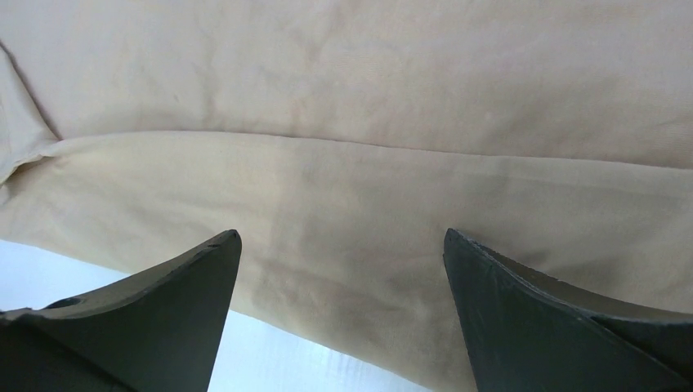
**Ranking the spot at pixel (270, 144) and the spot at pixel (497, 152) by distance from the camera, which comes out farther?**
the spot at pixel (270, 144)

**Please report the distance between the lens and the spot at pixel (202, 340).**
about 11.0 cm

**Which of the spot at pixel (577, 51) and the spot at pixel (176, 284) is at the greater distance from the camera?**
the spot at pixel (577, 51)

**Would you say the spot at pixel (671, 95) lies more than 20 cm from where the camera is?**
no

